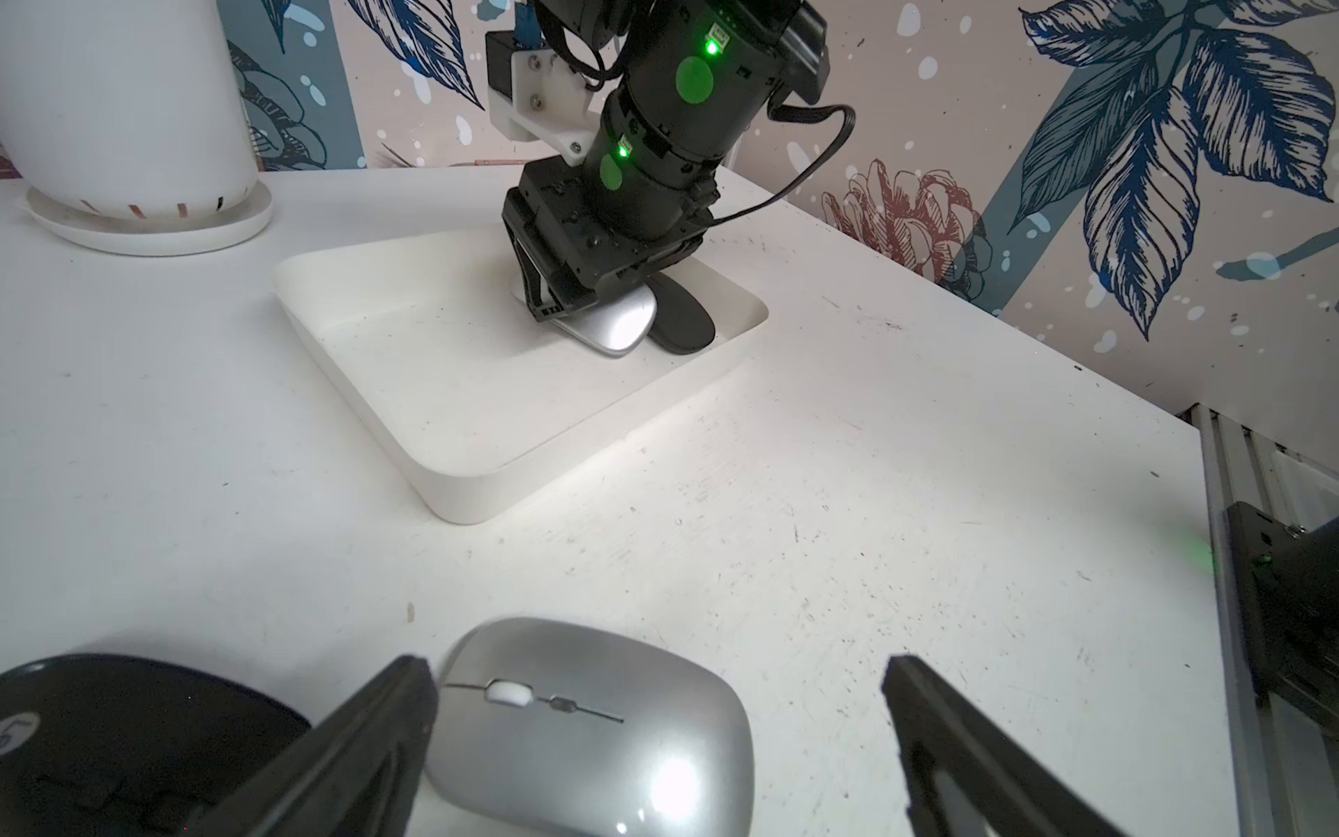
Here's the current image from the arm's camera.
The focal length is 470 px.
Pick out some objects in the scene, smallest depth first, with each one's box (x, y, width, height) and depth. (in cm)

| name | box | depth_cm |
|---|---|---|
| silver computer mouse | [426, 618, 328, 219] | 14.9 |
| white plastic tray | [276, 223, 493, 301] | 27.0 |
| white pot saucer | [22, 183, 251, 73] | 31.7 |

